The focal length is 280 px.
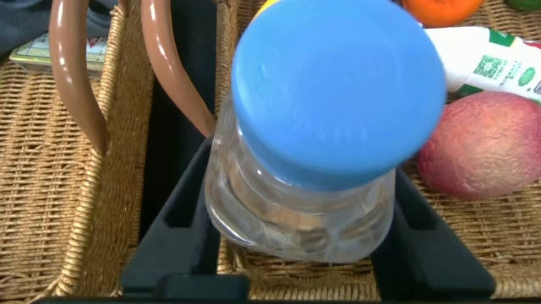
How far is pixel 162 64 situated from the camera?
0.410 feet

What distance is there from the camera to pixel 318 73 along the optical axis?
2.37 inches

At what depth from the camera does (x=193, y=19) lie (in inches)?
11.04

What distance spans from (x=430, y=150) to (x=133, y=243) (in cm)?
21.4

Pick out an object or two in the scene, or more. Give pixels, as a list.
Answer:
- clear water bottle (313, 160)

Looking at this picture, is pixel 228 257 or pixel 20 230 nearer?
pixel 228 257

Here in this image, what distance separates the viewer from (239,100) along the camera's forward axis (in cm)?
6.0

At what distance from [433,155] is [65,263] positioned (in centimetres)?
22.0

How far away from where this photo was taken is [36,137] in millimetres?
226

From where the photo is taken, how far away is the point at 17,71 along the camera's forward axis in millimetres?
248

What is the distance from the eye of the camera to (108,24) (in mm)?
224

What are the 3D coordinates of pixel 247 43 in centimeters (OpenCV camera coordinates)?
(-0.5, -2.6, 6.3)

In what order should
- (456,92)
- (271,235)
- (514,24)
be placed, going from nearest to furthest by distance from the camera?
(271,235) < (456,92) < (514,24)

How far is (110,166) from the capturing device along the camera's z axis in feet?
0.548

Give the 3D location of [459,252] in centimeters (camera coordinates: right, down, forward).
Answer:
(5.8, 3.0, 8.3)

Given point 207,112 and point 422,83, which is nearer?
point 422,83

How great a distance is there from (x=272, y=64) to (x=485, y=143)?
157mm

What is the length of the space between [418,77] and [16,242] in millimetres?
265
